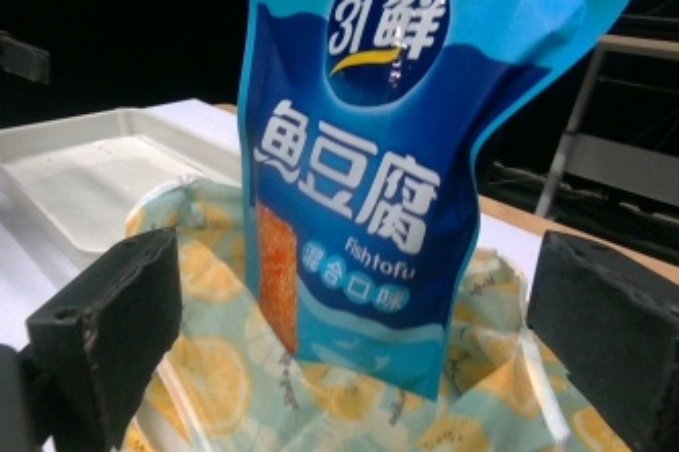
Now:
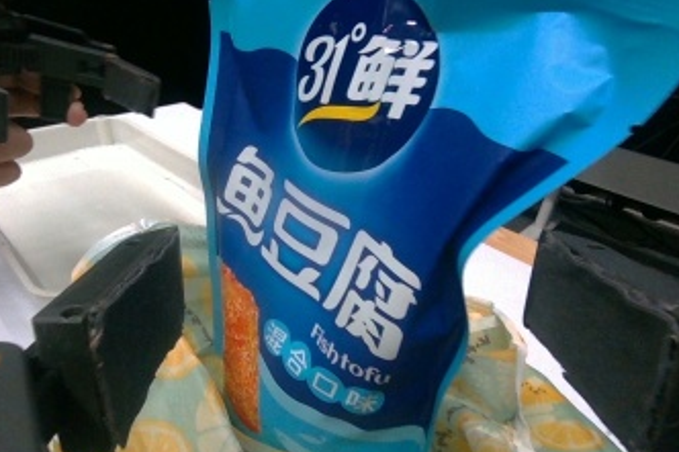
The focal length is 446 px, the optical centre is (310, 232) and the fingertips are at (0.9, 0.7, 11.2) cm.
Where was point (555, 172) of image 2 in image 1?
[542, 78]
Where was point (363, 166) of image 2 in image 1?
[388, 99]
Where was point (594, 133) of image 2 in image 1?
[572, 47]
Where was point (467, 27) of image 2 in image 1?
out of view
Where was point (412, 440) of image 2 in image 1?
[432, 340]
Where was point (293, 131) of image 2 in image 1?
[325, 80]
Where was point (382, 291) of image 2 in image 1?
[408, 193]
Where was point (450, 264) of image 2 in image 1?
[463, 163]
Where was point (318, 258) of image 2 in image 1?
[350, 182]
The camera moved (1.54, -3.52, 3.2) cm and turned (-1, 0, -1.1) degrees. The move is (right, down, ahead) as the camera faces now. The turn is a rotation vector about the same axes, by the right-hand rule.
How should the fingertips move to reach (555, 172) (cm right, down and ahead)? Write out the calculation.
Match in image 1: (542, 78)
Lens distortion: small
Corrected for the turn = (542, 78) rotated by (1, 0, 1.1) degrees = (546, 74)
Shift in y = 74 - 172 = -98 px
Pixels from centre = 74 - 232 = -158 px
Depth = (focal length * move down - pixels from centre * move ahead) / shift = (446 * (-3.52) - (-158) * 3.2) / (-98) = (-1569.92 - (-505.6)) / (-98) = -1064.32 / (-98) = 10.9 cm
Right of the camera = (x - centre x) * depth / focal length = (555 - 310) * 10.9 / 446 = 6.0 cm
Down from the camera = (y - centre y) * depth / focal length = (172 - 232) * 10.9 / 446 = -1.5 cm
Offset = (right, down, depth) - fingertips = (6.0, -1.5, 10.9) - (0.9, 0.7, 11.2) = (5.1, -2.2, -0.3) cm
Would the fingertips close on that exact spot? no
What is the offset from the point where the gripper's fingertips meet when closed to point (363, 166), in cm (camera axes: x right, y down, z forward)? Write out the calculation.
Match in image 1: (388, 99)
Lens distortion: small
Corrected for the turn = (388, 99) rotated by (1, 0, 1.1) degrees = (391, 92)
Shift in y = 92 - 166 = -74 px
Pixels from centre = 92 - 232 = -140 px
Depth = (focal length * move down - pixels from centre * move ahead) / shift = (446 * (-3.52) - (-140) * 3.2) / (-74) = (-1569.92 - (-448)) / (-74) = -1121.92 / (-74) = 15.2 cm
Right of the camera = (x - centre x) * depth / focal length = (363 - 310) * 15.2 / 446 = 1.8 cm
Down from the camera = (y - centre y) * depth / focal length = (166 - 232) * 15.2 / 446 = -2.2 cm
Offset = (right, down, depth) - fingertips = (1.8, -2.2, 15.2) - (0.9, 0.7, 11.2) = (0.9, -2.9, 4.0) cm
Would the fingertips close on that exact spot? no
